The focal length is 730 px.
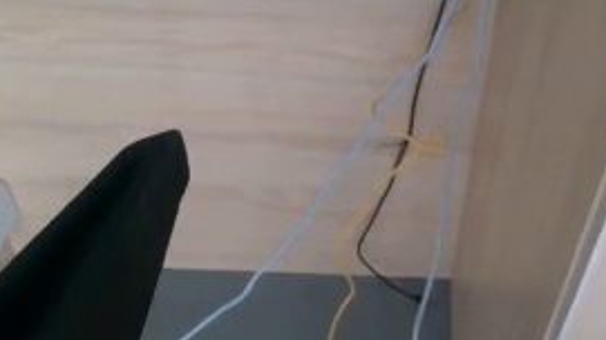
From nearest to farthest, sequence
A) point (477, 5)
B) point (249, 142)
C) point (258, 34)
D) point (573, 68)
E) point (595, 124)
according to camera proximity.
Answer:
point (595, 124) < point (573, 68) < point (477, 5) < point (258, 34) < point (249, 142)

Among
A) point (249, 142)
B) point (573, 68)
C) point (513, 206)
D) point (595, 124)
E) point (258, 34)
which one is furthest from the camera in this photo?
point (249, 142)

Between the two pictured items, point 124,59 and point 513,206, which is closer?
point 513,206

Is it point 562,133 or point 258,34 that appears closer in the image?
point 562,133

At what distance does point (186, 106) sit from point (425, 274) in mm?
489

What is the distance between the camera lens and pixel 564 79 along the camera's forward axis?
1.740ft

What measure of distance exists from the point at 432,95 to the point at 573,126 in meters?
0.492

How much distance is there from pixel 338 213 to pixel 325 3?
1.253 feet

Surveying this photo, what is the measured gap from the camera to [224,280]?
130.0 centimetres

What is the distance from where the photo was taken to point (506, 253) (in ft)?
2.367

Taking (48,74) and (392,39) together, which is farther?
(48,74)

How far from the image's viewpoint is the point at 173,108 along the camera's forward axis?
1078 mm

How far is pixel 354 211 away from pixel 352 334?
0.661 feet

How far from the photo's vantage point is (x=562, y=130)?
527 millimetres

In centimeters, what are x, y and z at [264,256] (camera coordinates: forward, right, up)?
(128.9, -5.6, -15.0)

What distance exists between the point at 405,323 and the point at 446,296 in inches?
3.36

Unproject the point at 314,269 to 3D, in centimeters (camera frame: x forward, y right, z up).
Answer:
(129.9, 2.7, -17.5)

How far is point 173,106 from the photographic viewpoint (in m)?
1.074

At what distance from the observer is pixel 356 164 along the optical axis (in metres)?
1.111

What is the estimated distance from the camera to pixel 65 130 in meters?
1.133

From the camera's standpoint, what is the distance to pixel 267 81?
1.022 meters

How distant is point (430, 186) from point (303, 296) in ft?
1.003

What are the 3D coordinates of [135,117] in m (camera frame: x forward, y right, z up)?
(1.097, -0.224, 0.069)
